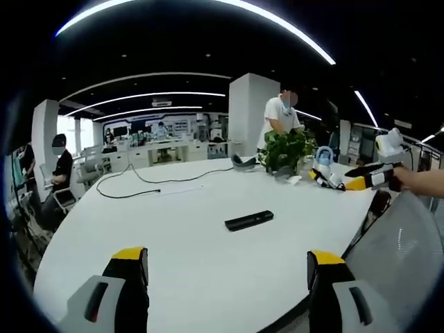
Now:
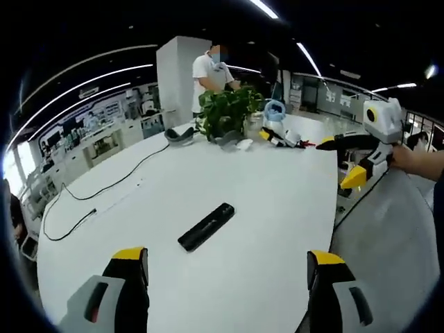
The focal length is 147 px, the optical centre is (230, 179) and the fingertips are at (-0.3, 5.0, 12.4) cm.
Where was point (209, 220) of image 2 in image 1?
[253, 217]
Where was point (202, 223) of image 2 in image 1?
[248, 217]
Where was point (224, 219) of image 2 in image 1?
[264, 219]
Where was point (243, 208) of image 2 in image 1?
[280, 217]
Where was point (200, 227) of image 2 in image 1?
[245, 219]
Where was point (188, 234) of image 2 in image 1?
[234, 220]
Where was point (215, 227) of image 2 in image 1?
[256, 222]
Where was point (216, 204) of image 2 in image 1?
[261, 210]
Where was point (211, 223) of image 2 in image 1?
[254, 219]
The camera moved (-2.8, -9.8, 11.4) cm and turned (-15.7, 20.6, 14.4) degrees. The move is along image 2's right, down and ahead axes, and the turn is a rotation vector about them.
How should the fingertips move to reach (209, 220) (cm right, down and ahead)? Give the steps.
In image 1: (253, 217)
Lens distortion: small
Without the rotation = (253, 217) rotated by (15.7, -20.6, -14.4) degrees = (203, 176)
Disparity in y = 176 - 220 = -44 px
Pixels from centre = 176 - 179 = -3 px
Depth = (focal length * move down - pixels from centre * move ahead) / disparity = (147 * (-9.8) - (-3) * 11.4) / (-44) = (-1440.6 - (-34.2)) / (-44) = -1406.4 / (-44) = 32.0 cm
Right of the camera ≈ -4.6 cm
Down from the camera ≈ 9.3 cm
From the fingertips = (right, down, depth) - fingertips = (-4.6, 9.3, 32.0) - (-0.3, 5.0, 12.4) = (-4.3, 4.3, 19.6) cm
If I closed now, would that point be between the fingertips? no
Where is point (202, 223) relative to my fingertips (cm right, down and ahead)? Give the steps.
In image 1: (248, 217)
Lens distortion: small
Without the rotation = (248, 217) rotated by (15.7, -20.6, -14.4) degrees = (199, 177)
Disparity in y = 177 - 223 = -46 px
Pixels from centre = 177 - 179 = -2 px
Depth = (focal length * move down - pixels from centre * move ahead) / disparity = (147 * (-9.8) - (-2) * 11.4) / (-46) = (-1440.6 - (-22.8)) / (-46) = -1417.8 / (-46) = 30.8 cm
Right of the camera ≈ -6.0 cm
Down from the camera ≈ 9.7 cm
From the fingertips = (right, down, depth) - fingertips = (-6.0, 9.7, 30.8) - (-0.3, 5.0, 12.4) = (-5.7, 4.7, 18.4) cm
If I closed now, would that point be between the fingertips? no
